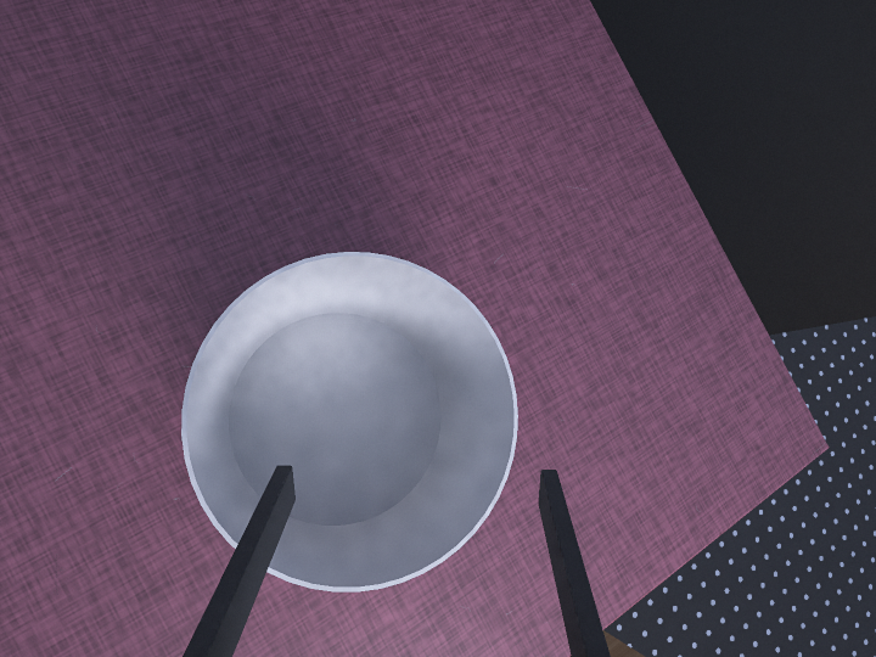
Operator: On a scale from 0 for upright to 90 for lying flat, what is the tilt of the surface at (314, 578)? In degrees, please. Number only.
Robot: 4
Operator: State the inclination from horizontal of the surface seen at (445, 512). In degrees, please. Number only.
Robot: 84
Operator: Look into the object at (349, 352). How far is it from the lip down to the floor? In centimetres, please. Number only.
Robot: 7.0
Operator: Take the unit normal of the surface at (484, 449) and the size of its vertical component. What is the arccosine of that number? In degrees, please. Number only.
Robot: 85
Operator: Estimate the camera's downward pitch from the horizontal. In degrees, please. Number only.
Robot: 72
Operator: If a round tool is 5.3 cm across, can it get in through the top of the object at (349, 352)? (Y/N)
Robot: Y
